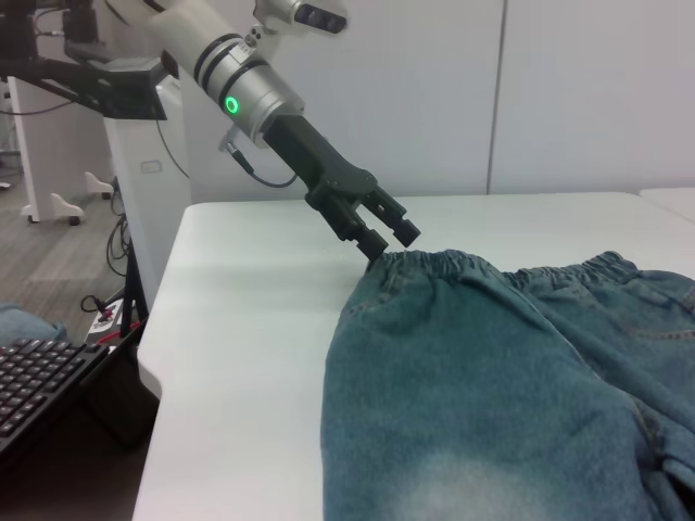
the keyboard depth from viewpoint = 77.8 cm.
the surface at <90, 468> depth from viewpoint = 66.8 cm.
